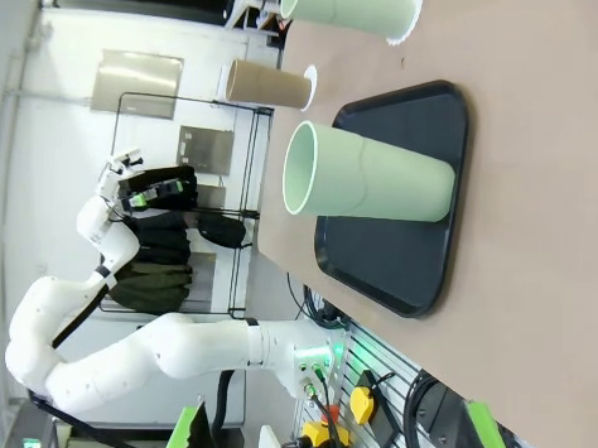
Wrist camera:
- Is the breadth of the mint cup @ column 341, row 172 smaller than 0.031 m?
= Nope
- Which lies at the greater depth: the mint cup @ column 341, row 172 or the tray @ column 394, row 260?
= tray
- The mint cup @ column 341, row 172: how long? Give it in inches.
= 6.8
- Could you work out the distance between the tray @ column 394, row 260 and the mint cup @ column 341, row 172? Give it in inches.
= 7.7
